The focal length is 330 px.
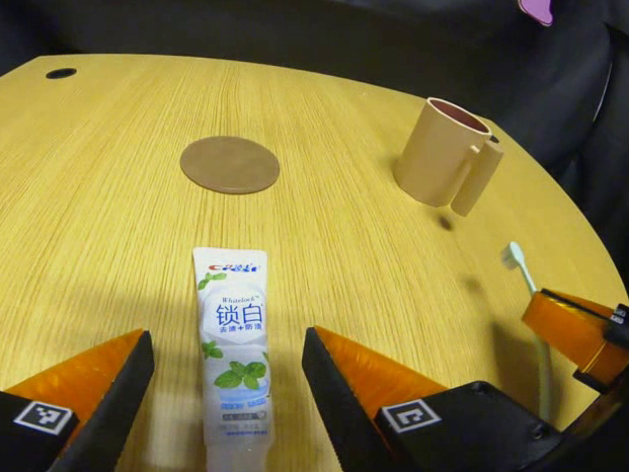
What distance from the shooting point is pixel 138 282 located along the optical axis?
0.175 m

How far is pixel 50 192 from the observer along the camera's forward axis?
0.631ft

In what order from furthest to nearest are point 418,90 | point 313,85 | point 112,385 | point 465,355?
point 418,90
point 313,85
point 465,355
point 112,385

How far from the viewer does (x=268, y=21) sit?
0.443 meters

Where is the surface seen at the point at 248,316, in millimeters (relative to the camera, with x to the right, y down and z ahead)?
(-33, 49, 164)

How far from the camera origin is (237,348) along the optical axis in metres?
0.150

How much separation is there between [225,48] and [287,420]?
23.59 inches

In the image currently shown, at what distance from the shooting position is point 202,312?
162 mm

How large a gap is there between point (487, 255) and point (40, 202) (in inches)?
16.29

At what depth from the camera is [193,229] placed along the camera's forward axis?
21.9 centimetres

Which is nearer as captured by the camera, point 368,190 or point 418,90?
point 368,190

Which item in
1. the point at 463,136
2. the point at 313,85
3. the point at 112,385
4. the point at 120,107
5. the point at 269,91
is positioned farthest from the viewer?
the point at 313,85

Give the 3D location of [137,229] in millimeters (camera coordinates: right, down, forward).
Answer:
(-123, -4, 202)

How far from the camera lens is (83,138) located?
25.0 cm

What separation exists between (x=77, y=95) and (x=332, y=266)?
1.337 feet

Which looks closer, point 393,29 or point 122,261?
point 122,261

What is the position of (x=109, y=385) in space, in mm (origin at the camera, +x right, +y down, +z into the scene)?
(-67, 63, 86)

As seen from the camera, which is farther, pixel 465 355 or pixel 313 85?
pixel 313 85

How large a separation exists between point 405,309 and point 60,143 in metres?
0.356

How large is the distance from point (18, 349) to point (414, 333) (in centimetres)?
25.0

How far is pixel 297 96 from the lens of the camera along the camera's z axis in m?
0.455

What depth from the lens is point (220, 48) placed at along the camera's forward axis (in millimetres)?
465

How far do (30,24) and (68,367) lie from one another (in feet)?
2.230
